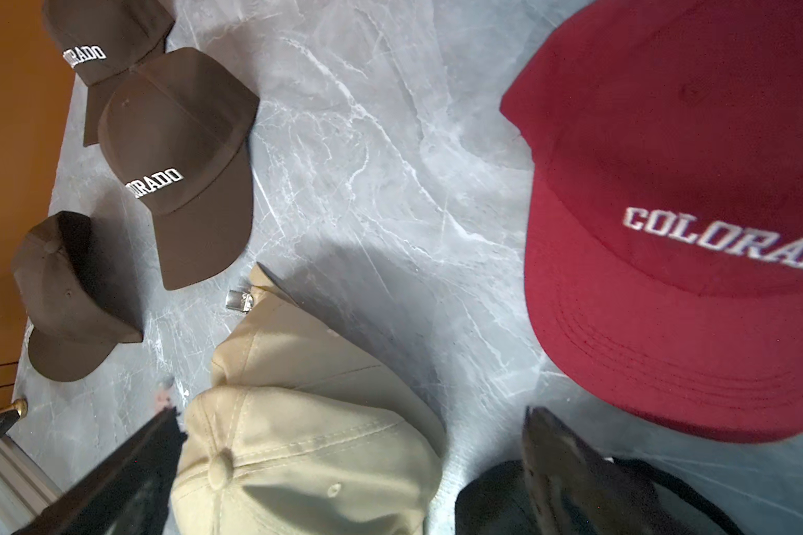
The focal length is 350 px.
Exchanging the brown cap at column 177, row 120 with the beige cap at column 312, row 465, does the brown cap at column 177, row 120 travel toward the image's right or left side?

right

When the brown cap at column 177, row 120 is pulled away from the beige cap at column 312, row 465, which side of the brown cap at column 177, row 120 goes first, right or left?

left

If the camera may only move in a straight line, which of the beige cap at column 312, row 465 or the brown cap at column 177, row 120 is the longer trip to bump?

the brown cap

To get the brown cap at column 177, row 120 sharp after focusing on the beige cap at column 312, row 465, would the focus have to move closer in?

no

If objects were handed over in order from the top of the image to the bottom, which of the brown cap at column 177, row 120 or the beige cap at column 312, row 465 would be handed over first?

the brown cap

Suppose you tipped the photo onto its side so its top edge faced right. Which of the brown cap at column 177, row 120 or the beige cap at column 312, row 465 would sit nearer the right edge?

the brown cap

